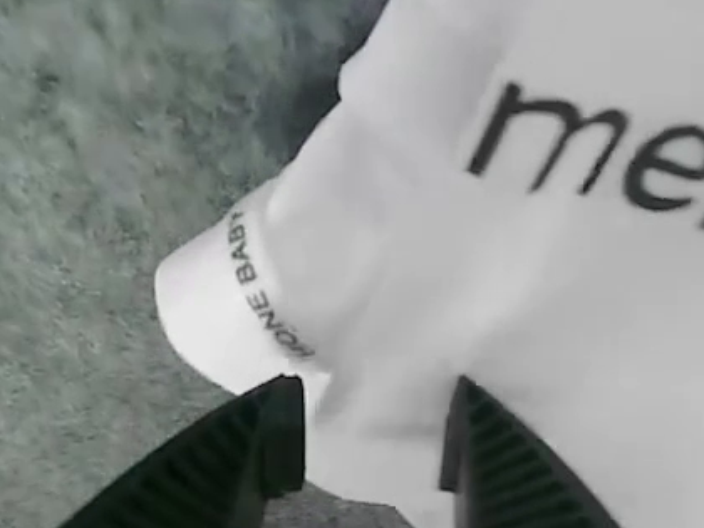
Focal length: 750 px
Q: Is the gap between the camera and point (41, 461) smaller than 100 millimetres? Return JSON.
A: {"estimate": false}
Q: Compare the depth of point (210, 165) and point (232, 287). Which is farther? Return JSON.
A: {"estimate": "point (210, 165)"}
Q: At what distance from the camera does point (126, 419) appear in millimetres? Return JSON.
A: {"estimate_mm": 208}
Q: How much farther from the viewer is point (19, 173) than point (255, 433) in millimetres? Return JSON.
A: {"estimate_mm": 50}
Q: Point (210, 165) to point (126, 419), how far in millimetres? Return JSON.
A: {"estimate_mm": 86}
